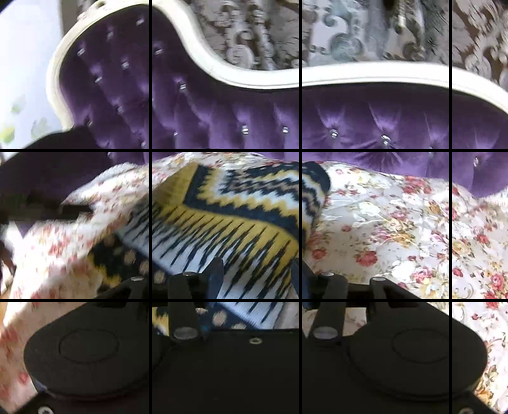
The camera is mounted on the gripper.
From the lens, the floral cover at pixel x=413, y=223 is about 10.0 in away.
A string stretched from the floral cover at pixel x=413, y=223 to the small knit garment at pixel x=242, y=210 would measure 8.4 in.
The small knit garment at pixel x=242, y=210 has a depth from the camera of 9.2 in.
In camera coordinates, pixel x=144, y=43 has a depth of 16.7 in.
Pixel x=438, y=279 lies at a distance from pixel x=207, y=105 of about 20.2 in.
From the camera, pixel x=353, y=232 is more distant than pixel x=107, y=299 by 7.4 in.
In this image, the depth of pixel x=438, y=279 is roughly 7.3 in.
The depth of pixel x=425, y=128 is 11.8 in.
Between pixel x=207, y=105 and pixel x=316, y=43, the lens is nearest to pixel x=316, y=43.
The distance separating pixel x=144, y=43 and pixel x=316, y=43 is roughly 15.8 in.
